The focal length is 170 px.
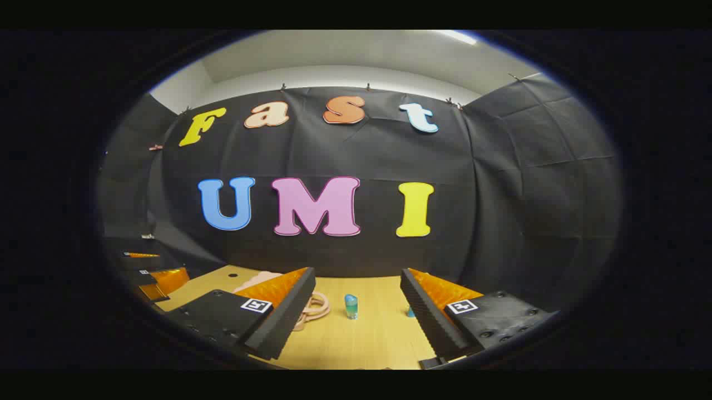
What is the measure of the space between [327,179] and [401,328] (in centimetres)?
66.0

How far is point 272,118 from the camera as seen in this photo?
0.59 meters

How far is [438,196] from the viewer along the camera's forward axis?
28.42 inches

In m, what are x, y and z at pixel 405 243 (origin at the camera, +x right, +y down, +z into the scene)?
(0.223, 0.157, 0.738)

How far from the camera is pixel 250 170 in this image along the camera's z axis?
24.39 inches

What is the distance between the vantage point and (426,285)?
10.4 cm

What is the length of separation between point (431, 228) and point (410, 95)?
2.689ft

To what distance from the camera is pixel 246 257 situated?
0.67m

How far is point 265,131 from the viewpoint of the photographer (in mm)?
600

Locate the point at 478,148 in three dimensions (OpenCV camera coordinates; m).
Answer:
(0.683, -0.413, 0.668)

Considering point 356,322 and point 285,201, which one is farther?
point 285,201

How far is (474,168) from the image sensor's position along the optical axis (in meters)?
0.72

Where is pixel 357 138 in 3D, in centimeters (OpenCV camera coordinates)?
(0.4, -36.2, 65.3)

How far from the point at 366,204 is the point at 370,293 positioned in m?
0.41

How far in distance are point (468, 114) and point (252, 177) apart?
126.6cm

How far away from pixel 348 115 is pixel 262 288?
2.566 ft

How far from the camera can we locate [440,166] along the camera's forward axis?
70.6 cm

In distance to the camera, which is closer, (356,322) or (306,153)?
(356,322)

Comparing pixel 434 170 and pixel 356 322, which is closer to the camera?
pixel 356 322

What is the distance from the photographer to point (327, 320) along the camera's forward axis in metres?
0.39

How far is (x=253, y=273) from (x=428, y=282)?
2.755 feet
